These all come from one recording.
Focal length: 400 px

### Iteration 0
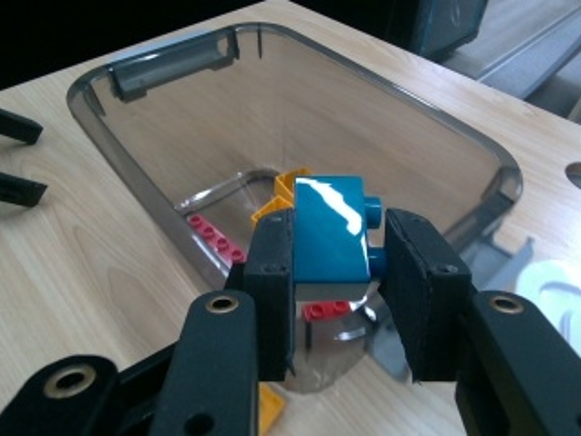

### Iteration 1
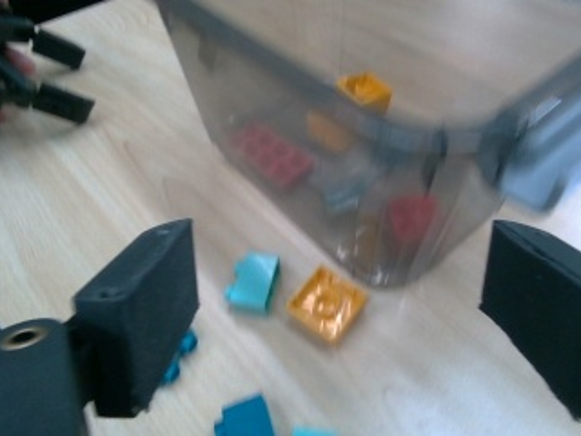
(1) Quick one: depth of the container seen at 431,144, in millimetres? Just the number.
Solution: 109
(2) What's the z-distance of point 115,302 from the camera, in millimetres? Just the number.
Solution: 65
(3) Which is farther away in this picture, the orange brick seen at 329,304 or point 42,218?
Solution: point 42,218
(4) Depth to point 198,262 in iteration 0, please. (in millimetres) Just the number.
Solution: 156
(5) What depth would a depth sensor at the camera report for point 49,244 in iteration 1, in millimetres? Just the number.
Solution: 261
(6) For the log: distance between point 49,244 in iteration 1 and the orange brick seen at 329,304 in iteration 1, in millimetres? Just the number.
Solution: 186
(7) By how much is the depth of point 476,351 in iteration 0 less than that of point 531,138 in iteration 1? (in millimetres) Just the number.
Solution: 52
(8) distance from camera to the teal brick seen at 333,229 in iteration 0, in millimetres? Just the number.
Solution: 104
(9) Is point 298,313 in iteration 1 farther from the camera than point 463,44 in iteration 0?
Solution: no
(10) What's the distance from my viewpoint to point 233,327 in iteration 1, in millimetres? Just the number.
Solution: 216
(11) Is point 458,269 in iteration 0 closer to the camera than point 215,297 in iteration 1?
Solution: yes
